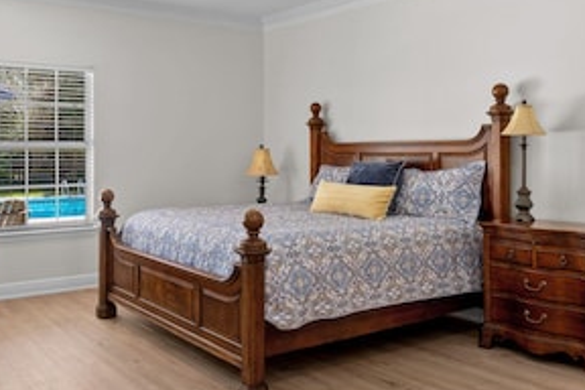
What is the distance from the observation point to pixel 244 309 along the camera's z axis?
11.2 ft

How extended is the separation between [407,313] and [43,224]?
333cm

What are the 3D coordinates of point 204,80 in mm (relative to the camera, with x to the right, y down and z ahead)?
(-932, -1206, 6548)

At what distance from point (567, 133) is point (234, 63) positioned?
3.53 metres

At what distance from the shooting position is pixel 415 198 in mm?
5002

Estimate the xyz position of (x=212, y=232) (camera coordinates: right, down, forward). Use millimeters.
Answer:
(-496, 221, 3881)

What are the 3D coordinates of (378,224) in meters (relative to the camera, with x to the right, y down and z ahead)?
(0.56, 0.18, 4.30)

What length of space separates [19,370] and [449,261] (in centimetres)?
279

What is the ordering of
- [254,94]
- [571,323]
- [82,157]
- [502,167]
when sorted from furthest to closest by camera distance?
[254,94] > [82,157] > [502,167] > [571,323]

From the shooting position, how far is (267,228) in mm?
4035

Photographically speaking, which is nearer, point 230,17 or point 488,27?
point 488,27

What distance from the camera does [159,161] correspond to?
629 cm

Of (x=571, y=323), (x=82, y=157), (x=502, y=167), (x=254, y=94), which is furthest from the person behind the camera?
(x=254, y=94)

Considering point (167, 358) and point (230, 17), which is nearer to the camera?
point (167, 358)

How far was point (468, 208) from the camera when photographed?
4.71 metres

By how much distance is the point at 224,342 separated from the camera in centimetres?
361

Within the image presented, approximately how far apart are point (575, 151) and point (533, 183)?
398mm

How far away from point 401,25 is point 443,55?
551mm

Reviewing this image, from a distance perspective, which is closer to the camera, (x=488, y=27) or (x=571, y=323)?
(x=571, y=323)

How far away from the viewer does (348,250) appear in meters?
3.85

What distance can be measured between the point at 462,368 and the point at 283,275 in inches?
50.4

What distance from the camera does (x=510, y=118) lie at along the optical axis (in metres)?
4.60

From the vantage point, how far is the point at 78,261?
19.2 feet
